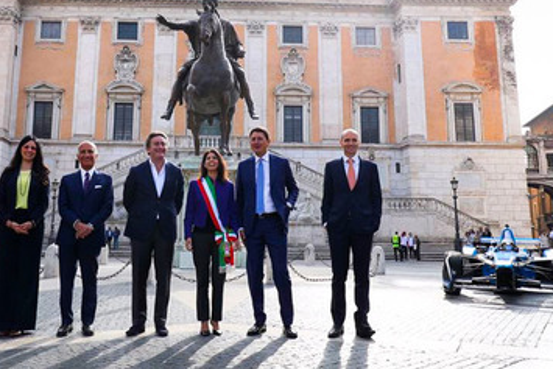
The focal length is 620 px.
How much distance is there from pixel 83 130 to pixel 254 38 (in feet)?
36.5

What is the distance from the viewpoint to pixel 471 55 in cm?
3598

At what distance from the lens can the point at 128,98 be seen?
112ft

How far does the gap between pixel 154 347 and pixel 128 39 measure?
3197cm

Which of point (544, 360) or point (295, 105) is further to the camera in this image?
point (295, 105)

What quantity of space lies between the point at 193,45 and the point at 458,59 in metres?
26.6

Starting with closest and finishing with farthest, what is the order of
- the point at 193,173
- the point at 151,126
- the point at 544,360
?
1. the point at 544,360
2. the point at 193,173
3. the point at 151,126

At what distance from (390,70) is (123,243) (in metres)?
18.9

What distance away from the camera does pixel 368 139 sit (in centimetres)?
3598

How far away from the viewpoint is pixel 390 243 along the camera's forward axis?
30.6 m

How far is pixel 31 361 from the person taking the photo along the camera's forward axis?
4515 mm

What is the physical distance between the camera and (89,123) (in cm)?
3373

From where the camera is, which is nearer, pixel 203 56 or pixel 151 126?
pixel 203 56

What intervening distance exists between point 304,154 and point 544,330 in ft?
93.6

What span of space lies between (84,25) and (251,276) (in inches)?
1255

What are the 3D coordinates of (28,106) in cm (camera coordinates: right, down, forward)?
(-1402, -437, 3375)

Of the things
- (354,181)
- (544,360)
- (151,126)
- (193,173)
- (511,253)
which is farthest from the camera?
(151,126)

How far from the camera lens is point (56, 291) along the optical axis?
9519mm

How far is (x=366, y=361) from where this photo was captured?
15.5 feet

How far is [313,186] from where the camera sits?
29.5 meters

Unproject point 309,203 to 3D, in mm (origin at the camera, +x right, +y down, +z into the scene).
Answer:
(1382, 742, 28248)

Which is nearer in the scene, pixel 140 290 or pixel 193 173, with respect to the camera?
pixel 140 290

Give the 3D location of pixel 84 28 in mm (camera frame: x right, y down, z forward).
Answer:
(-11078, -8958, 34186)
